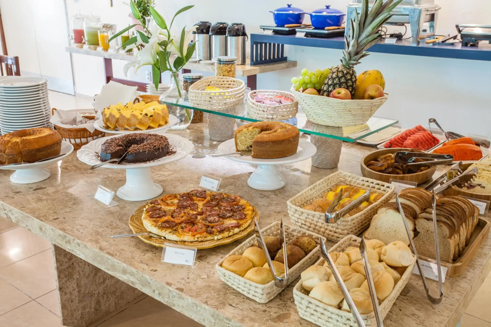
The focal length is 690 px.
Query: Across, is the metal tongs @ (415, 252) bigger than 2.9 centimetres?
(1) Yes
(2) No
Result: 1
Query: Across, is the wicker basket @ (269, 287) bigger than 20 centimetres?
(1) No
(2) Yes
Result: 1
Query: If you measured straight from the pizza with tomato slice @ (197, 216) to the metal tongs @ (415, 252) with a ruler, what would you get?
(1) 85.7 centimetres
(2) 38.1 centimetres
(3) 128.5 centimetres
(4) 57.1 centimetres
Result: 4
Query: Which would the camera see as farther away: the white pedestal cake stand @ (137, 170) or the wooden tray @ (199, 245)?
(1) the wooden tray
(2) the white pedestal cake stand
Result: 2
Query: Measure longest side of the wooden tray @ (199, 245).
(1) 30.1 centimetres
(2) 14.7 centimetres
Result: 1
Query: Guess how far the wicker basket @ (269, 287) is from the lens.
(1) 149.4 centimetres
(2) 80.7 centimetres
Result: 1
